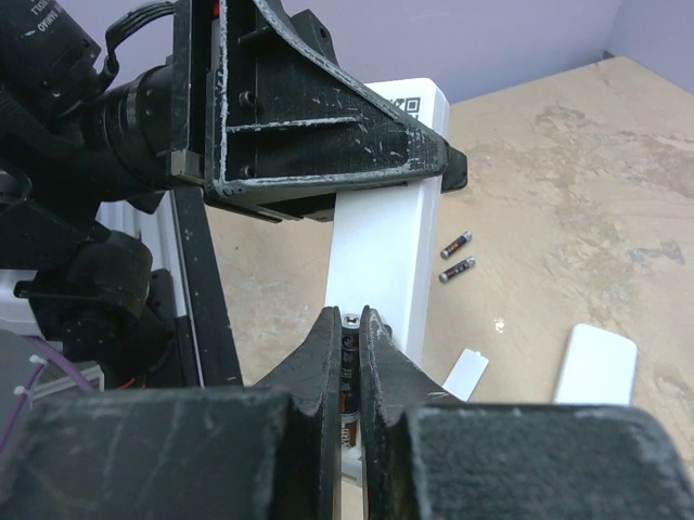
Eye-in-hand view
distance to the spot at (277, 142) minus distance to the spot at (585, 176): -362 mm
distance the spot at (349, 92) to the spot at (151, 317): 318 mm
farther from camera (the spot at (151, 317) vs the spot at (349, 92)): The spot at (151, 317)
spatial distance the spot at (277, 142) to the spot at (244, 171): 17 mm
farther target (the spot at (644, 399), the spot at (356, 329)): The spot at (644, 399)
